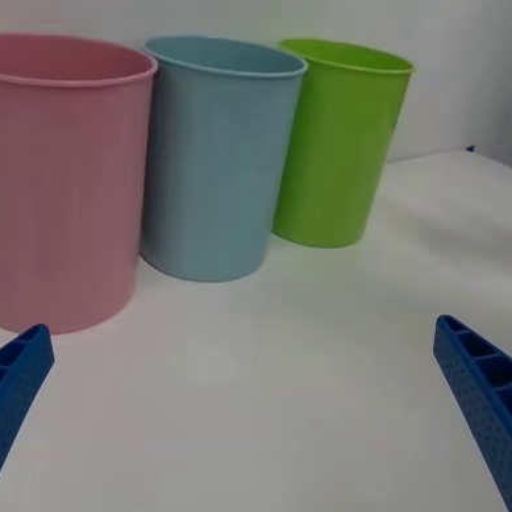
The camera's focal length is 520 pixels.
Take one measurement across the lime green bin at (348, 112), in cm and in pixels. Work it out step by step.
True size ≈ 25.9 cm
Opposite edges: (338, 246), (347, 43)
Size in pixels = √((347 − 338)² + (246 − 43)²) = 203 px
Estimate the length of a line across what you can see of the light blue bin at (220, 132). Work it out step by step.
True size ≈ 27.0 cm
Opposite edges: (221, 279), (226, 40)
Size in pixels = √((226 − 221)² + (279 − 40)²) = 239 px
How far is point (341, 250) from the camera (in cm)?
64.1
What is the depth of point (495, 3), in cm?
93.7
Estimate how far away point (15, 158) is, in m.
0.375
